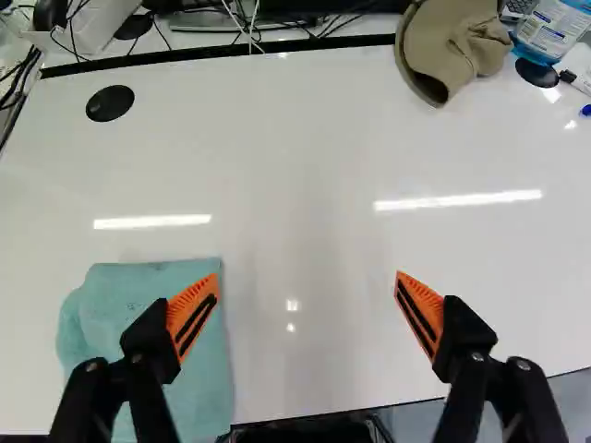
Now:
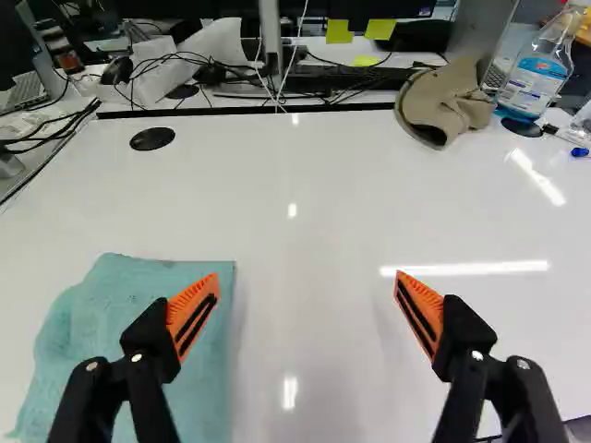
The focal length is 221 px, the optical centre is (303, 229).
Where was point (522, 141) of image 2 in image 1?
[533, 94]
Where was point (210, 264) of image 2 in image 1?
[198, 262]
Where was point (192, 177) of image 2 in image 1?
[164, 156]
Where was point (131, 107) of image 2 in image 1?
[76, 59]
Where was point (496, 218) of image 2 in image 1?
[483, 196]
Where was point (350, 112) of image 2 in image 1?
[340, 49]
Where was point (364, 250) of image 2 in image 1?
[347, 239]
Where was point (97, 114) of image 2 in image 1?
[41, 71]
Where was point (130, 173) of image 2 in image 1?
[96, 155]
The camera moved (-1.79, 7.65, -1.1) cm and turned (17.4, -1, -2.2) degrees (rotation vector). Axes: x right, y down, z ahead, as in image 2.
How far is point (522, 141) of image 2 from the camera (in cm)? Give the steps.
Same point in image 1: (533, 94)
Lens distortion: too large to triangulate
Depth ~ 45.5 cm
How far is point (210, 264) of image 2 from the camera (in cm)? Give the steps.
Same point in image 1: (198, 262)
Lens distortion: small
Without the rotation = (198, 262) rotated by (-17.4, 1, 2.2) degrees = (190, 331)
Shift in y = 331 - 264 = 67 px
Pixels from centre = 331 - 229 = 102 px
Depth = (focal length * move down - pixels from centre * move ahead) / shift = (221 * 7.65 - 102 * (-1.1)) / 67 = (1690.65 - (-112.2)) / 67 = 1802.85 / 67 = 26.9 cm
